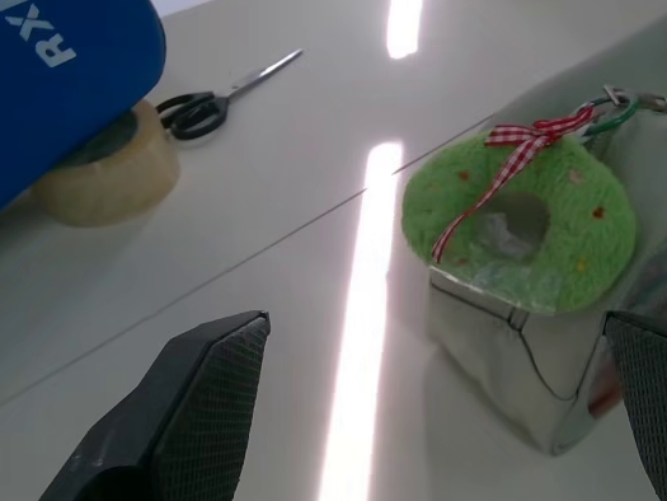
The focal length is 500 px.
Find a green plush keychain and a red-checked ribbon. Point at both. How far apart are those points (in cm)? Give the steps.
Green plush keychain: at (545, 240), depth: about 15.6 cm
Red-checked ribbon: at (531, 139), depth: about 15.3 cm
Offset across the image: about 3.1 cm
Depth offset = 15.6 - 15.3 = 0.3 cm
Straight-line distance = sqrt(offset across the image^2 + depth offset^2) = sqrt(3.1^2 + 0.3^2) = 3.1 cm
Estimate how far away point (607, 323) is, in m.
0.101
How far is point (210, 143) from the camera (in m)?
0.423
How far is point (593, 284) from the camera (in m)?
0.150
